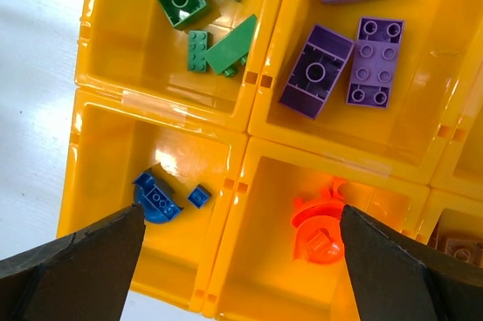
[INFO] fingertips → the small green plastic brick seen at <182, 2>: 19.3 cm
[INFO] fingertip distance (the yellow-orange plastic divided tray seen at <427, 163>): 12.9 cm
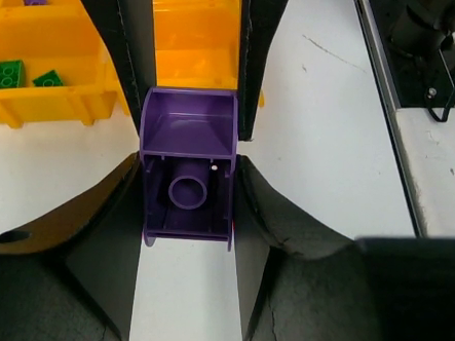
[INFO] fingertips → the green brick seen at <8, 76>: 43.3 cm
